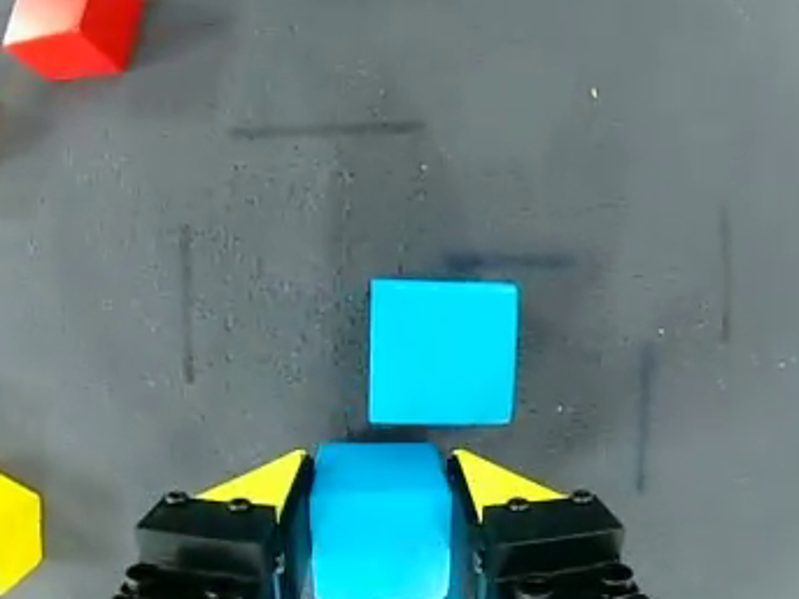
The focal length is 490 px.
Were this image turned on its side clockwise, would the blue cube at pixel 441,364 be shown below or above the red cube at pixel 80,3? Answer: below
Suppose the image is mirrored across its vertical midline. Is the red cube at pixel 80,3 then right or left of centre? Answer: right
